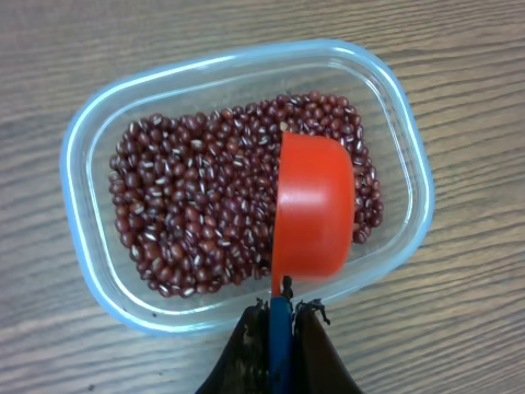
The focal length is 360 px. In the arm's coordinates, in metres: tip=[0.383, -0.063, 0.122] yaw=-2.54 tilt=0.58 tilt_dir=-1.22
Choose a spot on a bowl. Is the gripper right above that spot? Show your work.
Bowl: at (238, 77)
Spot straight below the gripper: (262, 283)
Gap right in the image ~ -0.015 m
Gap up in the image ~ 0.099 m
Image right, in the arm's axes = (cos(yaw), sin(yaw)) = (cos(-2.54), sin(-2.54)) = (-0.824, -0.566)
Image up, in the arm's axes = (-sin(yaw), cos(yaw)) = (0.566, -0.824)
Move = gap right * image right + gap up * image up = -0.015 * (-0.824, -0.566) + 0.099 * (0.566, -0.824) = (0.068, -0.073) m
Goal = tip + move = (0.383, -0.063) + (0.068, -0.073) = (0.451, -0.136) m
Distance to move = sqrt(0.068**2 + (-0.073)**2) = 0.100 m
Lined up (within 0.02 m)? 0.100 >= 0.02, so no
